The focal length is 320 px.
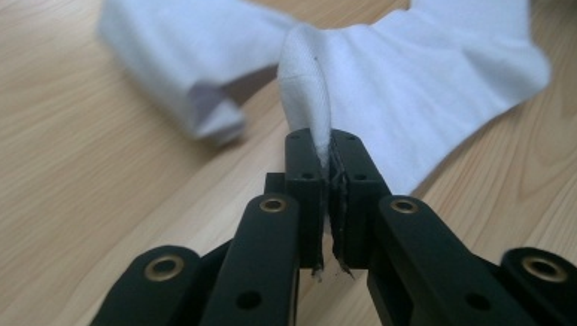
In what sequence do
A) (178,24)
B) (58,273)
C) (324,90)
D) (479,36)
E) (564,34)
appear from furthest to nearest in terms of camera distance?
1. (564,34)
2. (479,36)
3. (178,24)
4. (58,273)
5. (324,90)

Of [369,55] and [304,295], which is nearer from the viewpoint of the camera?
[304,295]

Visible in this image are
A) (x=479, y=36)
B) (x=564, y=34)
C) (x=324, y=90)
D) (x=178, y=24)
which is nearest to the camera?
(x=324, y=90)

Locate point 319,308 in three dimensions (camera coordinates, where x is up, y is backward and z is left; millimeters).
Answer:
(-62, -136, -13)

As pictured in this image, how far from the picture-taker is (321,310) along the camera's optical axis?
0.136 meters

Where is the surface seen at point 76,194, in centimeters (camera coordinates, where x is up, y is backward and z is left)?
(-1.4, -15.0, 9.7)

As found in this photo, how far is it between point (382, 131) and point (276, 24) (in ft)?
0.303

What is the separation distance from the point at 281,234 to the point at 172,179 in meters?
0.105

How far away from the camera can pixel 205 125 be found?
152 millimetres

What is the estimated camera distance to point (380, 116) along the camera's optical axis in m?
0.155

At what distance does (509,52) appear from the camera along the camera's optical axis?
180 millimetres

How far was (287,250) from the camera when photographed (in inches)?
2.46

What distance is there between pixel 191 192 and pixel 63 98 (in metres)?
0.088

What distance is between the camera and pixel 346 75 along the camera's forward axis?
16.2cm

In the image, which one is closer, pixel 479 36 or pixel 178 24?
pixel 178 24

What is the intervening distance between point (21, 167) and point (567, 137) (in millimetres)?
292

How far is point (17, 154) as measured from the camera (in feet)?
0.513

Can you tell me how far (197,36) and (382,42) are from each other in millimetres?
100

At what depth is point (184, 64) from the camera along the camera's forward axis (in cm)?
14.4

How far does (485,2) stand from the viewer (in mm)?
212

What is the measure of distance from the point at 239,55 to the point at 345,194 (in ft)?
0.374

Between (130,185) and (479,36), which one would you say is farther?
(479,36)

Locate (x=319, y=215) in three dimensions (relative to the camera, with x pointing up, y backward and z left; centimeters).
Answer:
(-1.4, -8.6, -0.8)
